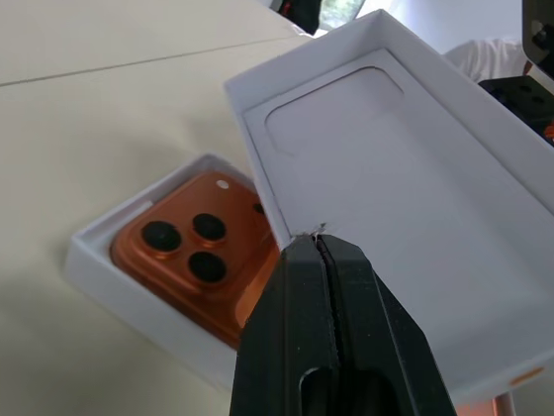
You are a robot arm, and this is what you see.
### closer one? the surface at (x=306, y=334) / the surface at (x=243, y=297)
The surface at (x=306, y=334)

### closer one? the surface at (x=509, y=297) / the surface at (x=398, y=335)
The surface at (x=398, y=335)

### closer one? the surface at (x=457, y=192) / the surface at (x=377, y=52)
The surface at (x=457, y=192)

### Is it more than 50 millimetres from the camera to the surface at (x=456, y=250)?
Yes

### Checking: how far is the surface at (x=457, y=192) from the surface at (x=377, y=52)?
Around 101 millimetres

